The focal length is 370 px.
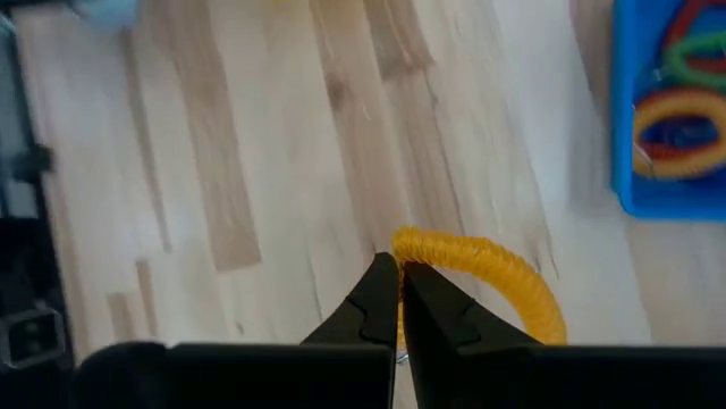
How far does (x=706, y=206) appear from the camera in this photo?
180 mm

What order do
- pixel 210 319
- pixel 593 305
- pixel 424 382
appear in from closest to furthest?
pixel 424 382 < pixel 593 305 < pixel 210 319

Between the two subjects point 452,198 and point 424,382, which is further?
point 452,198

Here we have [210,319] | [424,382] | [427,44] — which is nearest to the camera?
[424,382]

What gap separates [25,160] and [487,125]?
453 mm

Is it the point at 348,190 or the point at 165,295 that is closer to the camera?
the point at 348,190

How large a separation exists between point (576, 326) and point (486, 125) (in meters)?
0.15

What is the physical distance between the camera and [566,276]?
242 mm

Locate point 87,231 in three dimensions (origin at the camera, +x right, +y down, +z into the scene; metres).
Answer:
(-0.273, 0.025, 0.363)

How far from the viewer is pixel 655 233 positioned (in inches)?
8.95

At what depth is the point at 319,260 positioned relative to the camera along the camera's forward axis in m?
0.29

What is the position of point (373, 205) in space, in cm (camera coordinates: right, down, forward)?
(0.8, -0.1, 27.9)

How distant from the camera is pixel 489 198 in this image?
0.26 meters

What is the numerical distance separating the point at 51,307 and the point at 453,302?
0.44m

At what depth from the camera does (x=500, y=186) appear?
253 millimetres

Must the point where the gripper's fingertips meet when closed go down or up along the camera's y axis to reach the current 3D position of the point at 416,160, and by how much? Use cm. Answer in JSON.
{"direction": "up", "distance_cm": 5.2}

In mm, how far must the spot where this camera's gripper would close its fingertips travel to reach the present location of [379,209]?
170

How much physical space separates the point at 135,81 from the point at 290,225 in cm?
20.9

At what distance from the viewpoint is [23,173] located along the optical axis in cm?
37.9

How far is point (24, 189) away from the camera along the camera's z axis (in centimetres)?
38.1

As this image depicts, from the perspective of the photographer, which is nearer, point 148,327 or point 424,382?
point 424,382

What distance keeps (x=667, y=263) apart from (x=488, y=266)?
7.67 inches

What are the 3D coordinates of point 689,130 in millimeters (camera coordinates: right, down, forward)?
(188, -44, 211)

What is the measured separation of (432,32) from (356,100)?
7.3 cm

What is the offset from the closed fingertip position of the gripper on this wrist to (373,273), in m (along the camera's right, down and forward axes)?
(-0.008, -0.002, -0.019)

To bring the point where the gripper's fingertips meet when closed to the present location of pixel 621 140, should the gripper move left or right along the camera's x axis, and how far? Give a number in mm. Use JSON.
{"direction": "right", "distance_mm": 127}

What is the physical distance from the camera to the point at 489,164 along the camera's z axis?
255mm
